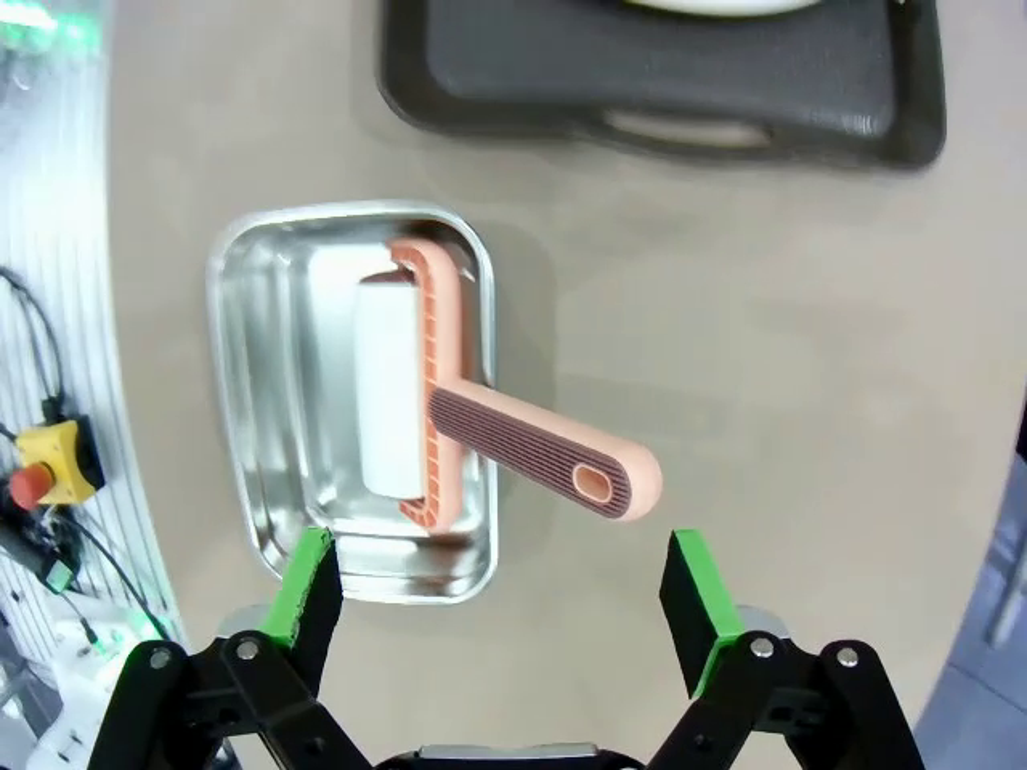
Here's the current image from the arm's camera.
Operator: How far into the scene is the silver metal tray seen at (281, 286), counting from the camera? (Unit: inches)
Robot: 11.3
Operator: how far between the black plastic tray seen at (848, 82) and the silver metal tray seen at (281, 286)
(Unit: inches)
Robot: 12.7
